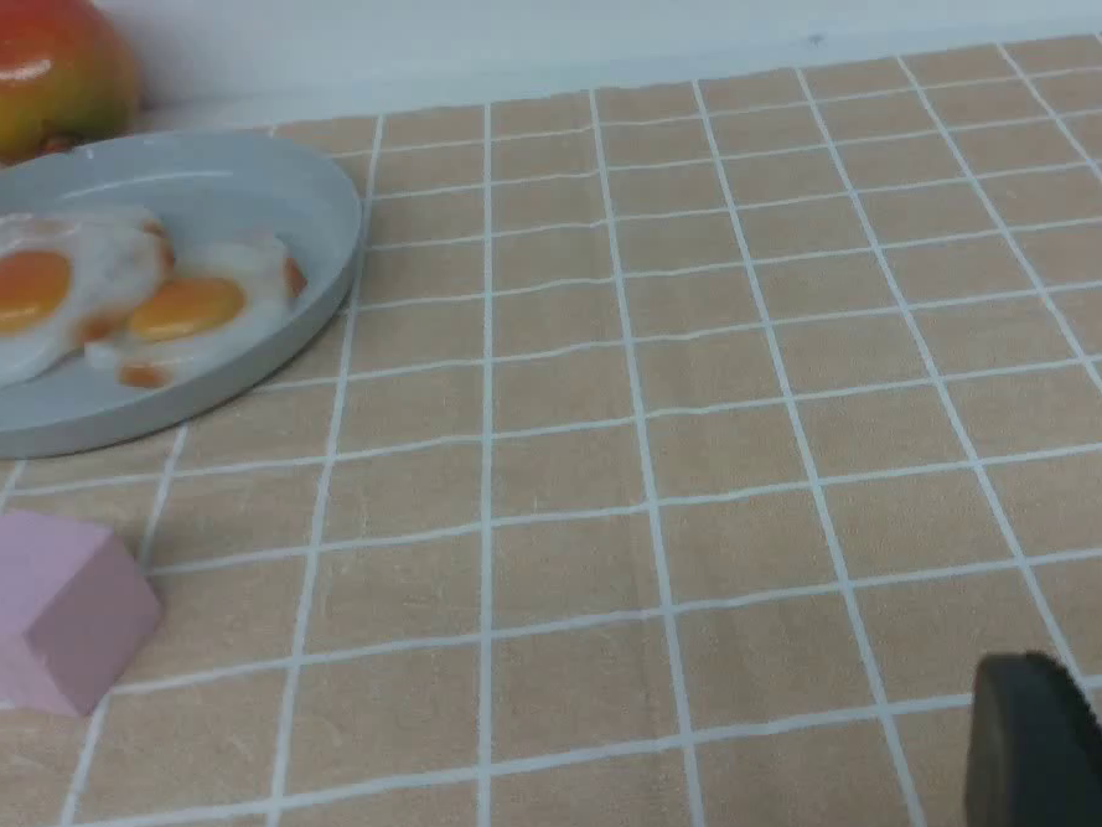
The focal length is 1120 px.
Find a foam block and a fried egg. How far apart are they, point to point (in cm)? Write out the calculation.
Foam block: at (39, 611), depth ≈ 26.3 cm
Fried egg: at (226, 299), depth ≈ 39.7 cm
Offset across the image ≈ 9.3 cm
Depth offset = 39.7 − 26.3 = 13.4 cm
Total distance = √(offset across the image² + depth offset²) = √(9.3² + 13.4²) = 16.3 cm
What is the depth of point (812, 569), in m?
0.304
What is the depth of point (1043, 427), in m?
0.341
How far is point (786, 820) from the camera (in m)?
0.251
